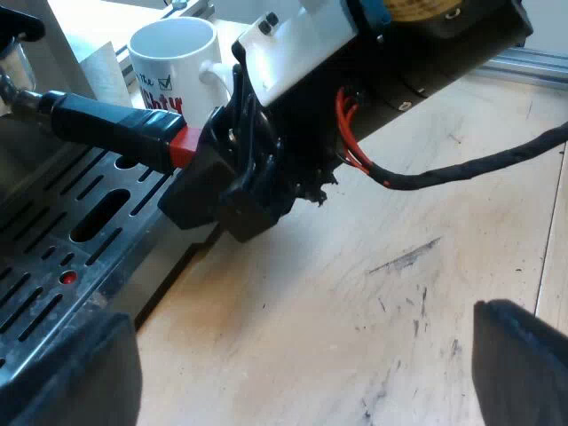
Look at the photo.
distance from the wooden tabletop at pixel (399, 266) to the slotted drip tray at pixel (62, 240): 24.1 cm
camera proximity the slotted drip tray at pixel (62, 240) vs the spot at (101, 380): the spot at (101, 380)
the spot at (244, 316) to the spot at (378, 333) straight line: 9.4 cm
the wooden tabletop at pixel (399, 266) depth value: 40.7 cm
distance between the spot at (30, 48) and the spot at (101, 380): 36.7 cm
